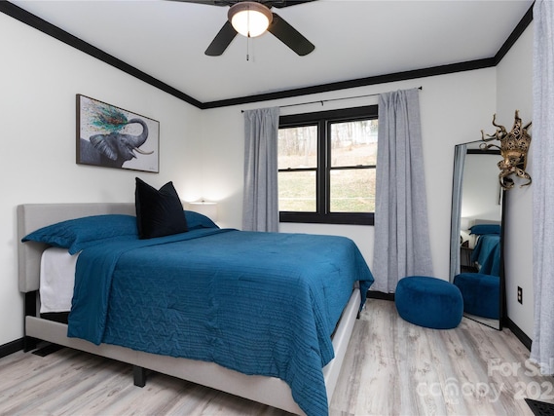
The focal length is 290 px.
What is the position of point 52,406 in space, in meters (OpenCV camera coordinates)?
(-1.22, 1.08, 1.59)

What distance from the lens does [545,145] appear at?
175 centimetres

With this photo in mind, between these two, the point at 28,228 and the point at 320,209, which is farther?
the point at 320,209

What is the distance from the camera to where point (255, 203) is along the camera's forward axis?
3.90m

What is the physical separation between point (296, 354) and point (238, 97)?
356 centimetres

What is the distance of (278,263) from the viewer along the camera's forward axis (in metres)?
1.55

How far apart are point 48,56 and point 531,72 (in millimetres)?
3808

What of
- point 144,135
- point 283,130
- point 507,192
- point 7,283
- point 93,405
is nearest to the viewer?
point 93,405

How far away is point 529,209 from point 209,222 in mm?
2914

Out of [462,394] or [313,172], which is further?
[313,172]

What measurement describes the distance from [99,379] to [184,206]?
92.4 inches

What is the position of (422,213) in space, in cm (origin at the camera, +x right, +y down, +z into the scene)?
(157, 6, 317)

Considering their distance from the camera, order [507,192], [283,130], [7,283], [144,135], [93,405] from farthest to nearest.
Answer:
[283,130] → [144,135] → [507,192] → [7,283] → [93,405]

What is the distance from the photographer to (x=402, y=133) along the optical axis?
127 inches

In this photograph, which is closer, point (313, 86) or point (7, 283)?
point (7, 283)

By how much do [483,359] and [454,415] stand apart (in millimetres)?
752

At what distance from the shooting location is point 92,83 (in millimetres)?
2741

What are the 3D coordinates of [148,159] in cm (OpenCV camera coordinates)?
(-147, -56, 335)

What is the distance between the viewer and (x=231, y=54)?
2.89 meters

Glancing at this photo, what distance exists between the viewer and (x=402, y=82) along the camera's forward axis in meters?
3.31

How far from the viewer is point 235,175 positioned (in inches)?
163

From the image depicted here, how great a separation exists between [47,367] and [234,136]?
3137 millimetres

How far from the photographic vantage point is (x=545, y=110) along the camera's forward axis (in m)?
1.75
